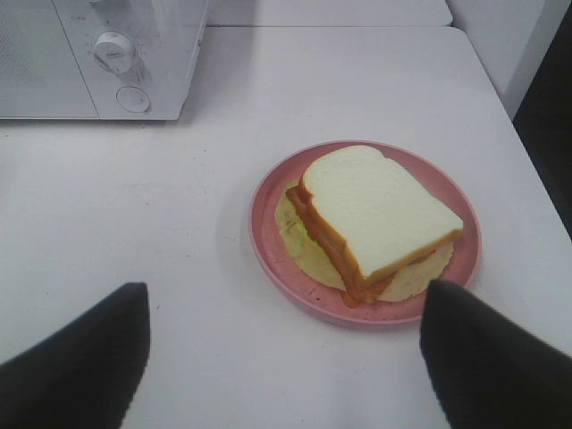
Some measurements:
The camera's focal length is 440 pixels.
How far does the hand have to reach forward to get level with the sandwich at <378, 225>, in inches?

9.4 in

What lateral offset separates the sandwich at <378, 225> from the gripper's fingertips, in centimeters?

right: 8.3 cm

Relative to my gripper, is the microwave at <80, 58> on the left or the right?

left

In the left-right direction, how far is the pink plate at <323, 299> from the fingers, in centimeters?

right: 3.6 cm

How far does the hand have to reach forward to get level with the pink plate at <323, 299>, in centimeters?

22.2 cm

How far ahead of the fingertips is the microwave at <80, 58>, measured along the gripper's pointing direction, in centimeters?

38.4 cm

